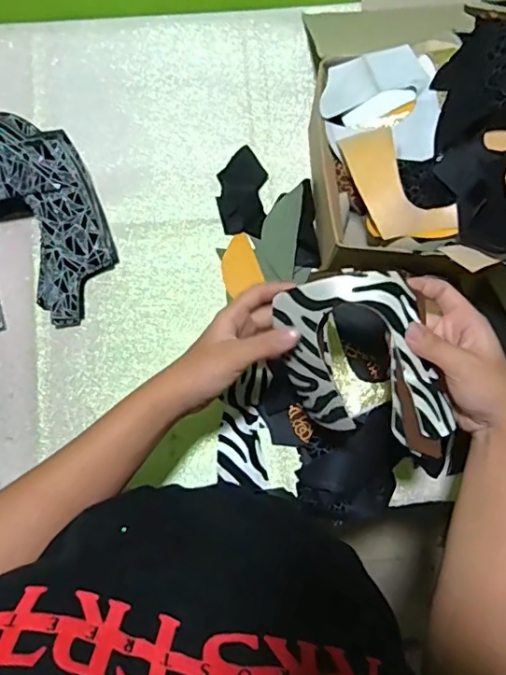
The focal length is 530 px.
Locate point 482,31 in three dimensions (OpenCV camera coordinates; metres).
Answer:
(0.205, -0.273, 0.477)

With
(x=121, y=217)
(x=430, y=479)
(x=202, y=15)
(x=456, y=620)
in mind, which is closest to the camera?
(x=456, y=620)

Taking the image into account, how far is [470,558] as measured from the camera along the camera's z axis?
36.6 centimetres

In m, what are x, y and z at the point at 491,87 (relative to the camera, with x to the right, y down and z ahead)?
(0.206, -0.216, 0.461)

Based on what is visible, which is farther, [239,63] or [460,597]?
[239,63]

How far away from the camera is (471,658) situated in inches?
13.38

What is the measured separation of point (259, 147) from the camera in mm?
642

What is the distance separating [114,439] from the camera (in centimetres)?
39.0

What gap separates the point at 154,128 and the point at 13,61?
0.629 ft

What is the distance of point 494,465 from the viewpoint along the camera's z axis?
0.374 m

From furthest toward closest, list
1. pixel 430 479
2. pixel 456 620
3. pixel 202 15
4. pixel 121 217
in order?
pixel 202 15, pixel 121 217, pixel 430 479, pixel 456 620

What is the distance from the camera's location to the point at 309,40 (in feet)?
2.136

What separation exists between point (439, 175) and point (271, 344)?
0.815 ft

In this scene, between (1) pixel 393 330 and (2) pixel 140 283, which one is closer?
(1) pixel 393 330

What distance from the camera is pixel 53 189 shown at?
21.43 inches

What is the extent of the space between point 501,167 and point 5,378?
1.741ft

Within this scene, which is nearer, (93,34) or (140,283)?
(140,283)

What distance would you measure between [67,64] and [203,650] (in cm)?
67.0

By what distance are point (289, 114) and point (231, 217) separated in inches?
6.11

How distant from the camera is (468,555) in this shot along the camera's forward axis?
36.8 cm

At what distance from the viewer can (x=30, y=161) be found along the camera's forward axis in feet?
1.746

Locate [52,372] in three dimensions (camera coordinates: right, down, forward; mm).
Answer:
(-215, 38, 572)

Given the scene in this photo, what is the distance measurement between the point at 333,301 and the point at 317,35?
1.430 ft
